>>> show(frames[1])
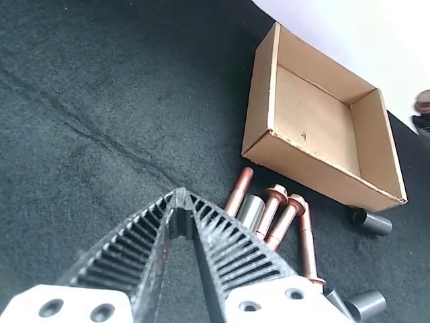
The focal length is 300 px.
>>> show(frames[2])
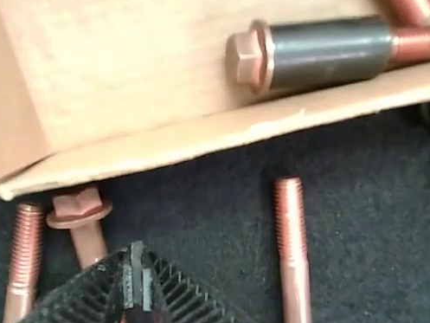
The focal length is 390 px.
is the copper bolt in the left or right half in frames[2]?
left

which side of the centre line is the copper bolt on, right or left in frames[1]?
right

